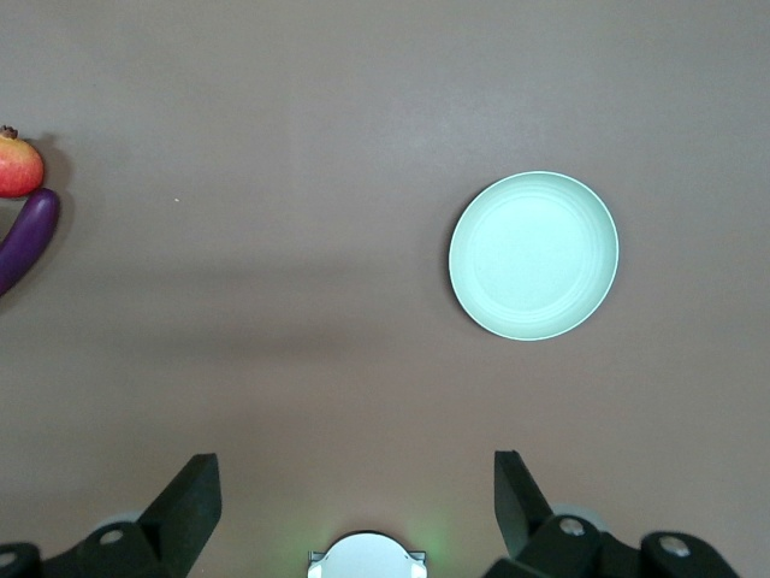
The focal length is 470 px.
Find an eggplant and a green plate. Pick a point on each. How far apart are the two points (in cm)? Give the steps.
Eggplant: at (30, 234), depth ≈ 58.9 cm
Green plate: at (533, 249), depth ≈ 62.6 cm
Gap in the image plane ≈ 65.2 cm
Depth gap = 62.6 - 58.9 = 3.7 cm
Distance = √(gap in the image plane² + depth gap²) = √(65.2² + 3.7²) = 65.3 cm
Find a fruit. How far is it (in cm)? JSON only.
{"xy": [19, 159], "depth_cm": 55.2}
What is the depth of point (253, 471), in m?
0.705
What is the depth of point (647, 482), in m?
0.707
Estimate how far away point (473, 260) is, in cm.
62.7
